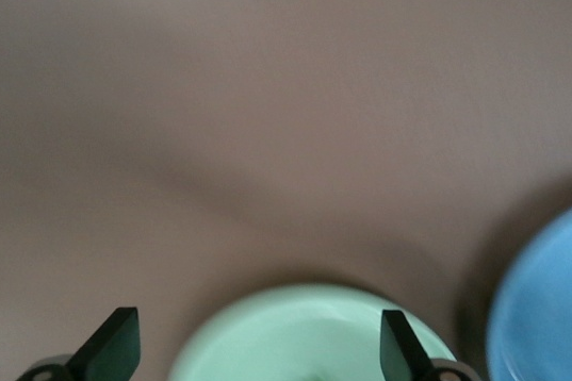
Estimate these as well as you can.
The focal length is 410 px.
Question: To centre the blue plate @ (555, 327) in the photo, should the camera be panned left or right?
(a) right
(b) left
Answer: (a) right

Question: Would turning the camera to the right make the blue plate @ (555, 327) drift toward the edge of the frame?
(a) yes
(b) no
Answer: (b) no

